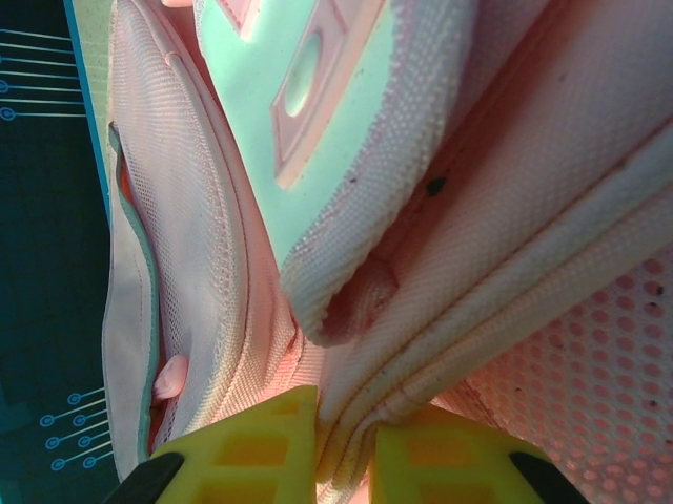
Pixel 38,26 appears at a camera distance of 585 mm.
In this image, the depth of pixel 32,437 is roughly 609 mm.
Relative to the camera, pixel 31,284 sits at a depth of 600 mm.
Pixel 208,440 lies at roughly 67 mm from the camera.
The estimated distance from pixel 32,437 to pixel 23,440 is 10 mm.
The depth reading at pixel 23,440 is 602 mm.
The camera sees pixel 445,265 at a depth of 70 mm.
